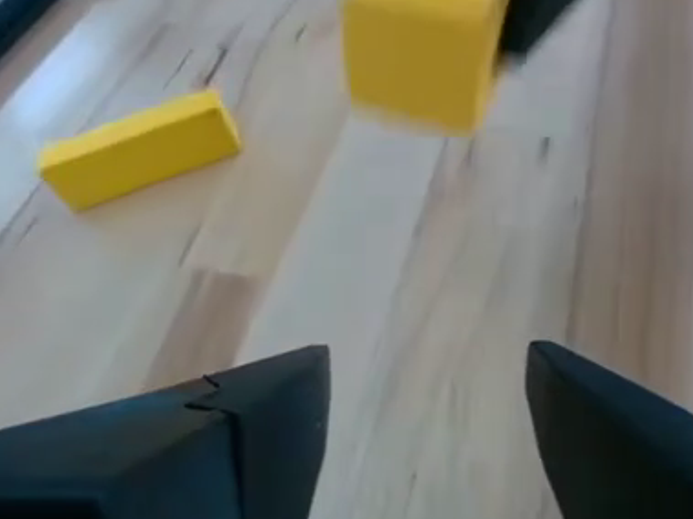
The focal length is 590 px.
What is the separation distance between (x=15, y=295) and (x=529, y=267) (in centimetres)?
19.1

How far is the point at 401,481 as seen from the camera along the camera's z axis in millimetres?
157

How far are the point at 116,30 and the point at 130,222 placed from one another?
5.98 inches

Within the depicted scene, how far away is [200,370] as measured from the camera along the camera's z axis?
19.2cm

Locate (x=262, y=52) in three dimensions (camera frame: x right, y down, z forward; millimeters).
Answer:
(-40, -100, 289)

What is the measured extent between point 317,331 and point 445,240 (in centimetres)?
5.3

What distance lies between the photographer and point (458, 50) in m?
0.112

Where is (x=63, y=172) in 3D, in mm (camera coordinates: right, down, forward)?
(-111, -34, 237)

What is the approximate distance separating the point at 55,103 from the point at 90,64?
0.030 m

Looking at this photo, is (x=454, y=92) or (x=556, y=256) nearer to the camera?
(x=454, y=92)

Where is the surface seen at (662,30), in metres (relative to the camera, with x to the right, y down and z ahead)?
(0.128, -0.093, 0.235)

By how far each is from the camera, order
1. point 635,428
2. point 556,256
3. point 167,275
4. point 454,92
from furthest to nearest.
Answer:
point 167,275 → point 556,256 → point 454,92 → point 635,428

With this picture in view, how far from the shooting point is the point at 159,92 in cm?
28.9

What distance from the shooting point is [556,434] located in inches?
3.52

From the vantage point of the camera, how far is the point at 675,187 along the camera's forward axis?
0.190 metres

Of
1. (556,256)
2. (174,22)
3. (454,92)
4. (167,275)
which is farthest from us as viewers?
(174,22)

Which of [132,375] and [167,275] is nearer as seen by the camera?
[132,375]

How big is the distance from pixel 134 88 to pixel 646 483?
290 mm

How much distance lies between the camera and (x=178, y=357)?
197 mm

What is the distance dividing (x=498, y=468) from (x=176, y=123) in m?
0.170

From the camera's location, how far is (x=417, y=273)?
194mm

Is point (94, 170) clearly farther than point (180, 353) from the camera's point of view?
Yes

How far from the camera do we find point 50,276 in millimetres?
233
